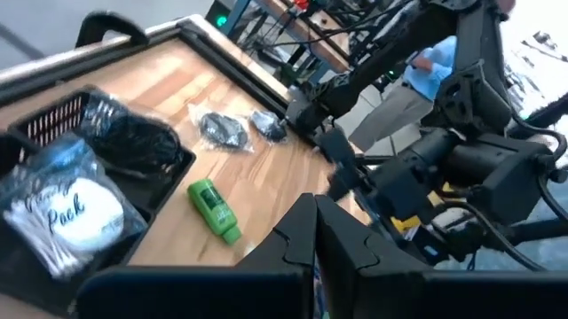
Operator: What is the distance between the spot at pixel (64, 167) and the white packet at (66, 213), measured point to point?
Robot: approx. 44mm
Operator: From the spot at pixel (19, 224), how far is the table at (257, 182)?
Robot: approx. 335mm
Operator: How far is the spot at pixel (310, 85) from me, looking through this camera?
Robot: approx. 885mm
